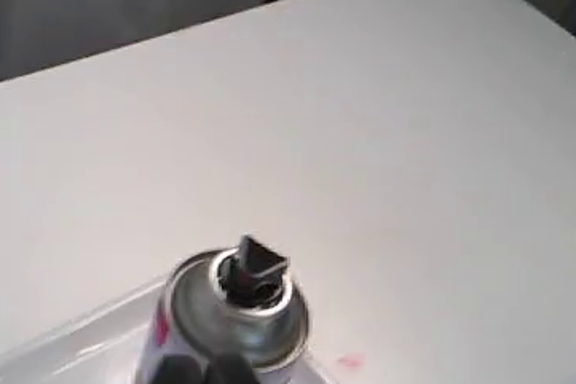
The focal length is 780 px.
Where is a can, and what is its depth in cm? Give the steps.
Pixel: (230, 300)
Endpoints: (156, 314), (309, 316)
Size in pixels = sqrt((309 - 156)^2 + (316 - 314)^2) = 153 px
Real size: about 5.8 cm
Depth = focal length * real size / size in pixels = 780 * 5.8 / 153 = 29.6 cm
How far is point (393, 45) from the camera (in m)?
0.691
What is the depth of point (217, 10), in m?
1.004
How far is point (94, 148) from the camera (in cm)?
53.4
